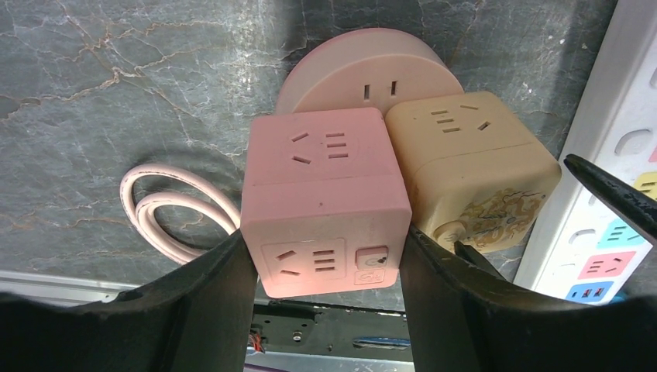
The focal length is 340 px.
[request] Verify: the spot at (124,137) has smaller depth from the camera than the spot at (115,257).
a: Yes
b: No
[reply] a
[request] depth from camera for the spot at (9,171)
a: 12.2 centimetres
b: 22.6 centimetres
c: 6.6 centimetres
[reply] b
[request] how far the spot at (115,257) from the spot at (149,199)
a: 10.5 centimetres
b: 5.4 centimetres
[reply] a
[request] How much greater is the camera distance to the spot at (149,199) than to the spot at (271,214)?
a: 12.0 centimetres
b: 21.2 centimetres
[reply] a
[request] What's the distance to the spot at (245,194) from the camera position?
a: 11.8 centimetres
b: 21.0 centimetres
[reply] a
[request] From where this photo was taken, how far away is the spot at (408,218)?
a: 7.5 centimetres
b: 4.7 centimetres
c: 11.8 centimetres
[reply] c
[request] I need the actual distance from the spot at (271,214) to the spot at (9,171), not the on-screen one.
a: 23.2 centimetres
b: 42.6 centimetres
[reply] a
